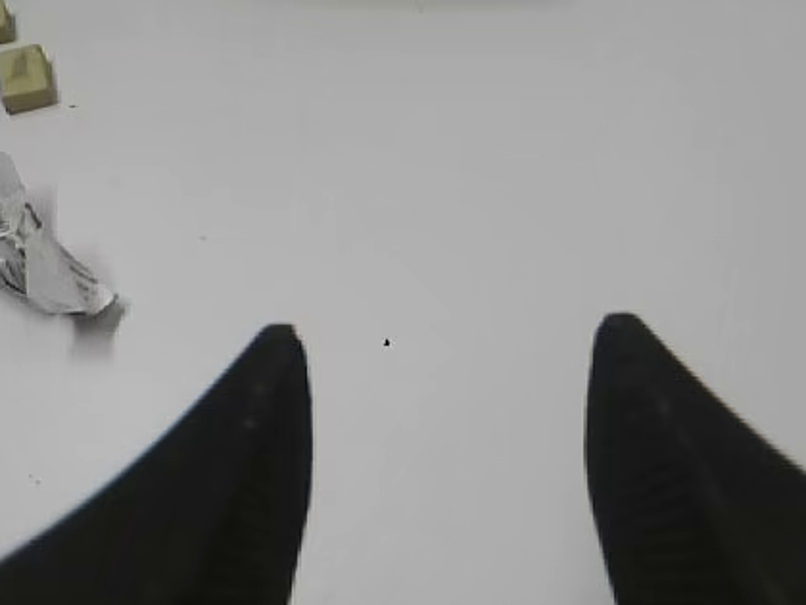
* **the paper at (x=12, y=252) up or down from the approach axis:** down
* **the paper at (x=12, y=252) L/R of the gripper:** left
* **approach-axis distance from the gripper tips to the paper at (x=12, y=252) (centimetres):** 24.7
